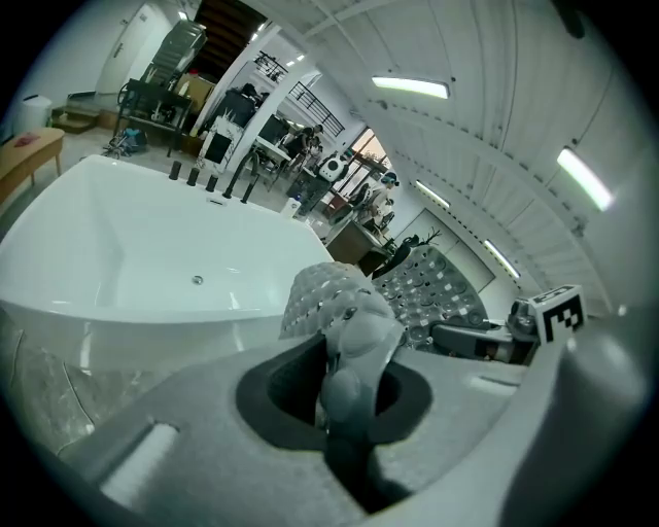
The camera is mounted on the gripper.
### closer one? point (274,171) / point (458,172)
Point (458,172)

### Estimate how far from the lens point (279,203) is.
Around 8.7 ft

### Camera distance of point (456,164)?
Around 6.6 ft

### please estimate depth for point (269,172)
Around 9.0 ft

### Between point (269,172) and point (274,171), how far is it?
Around 0.7 ft

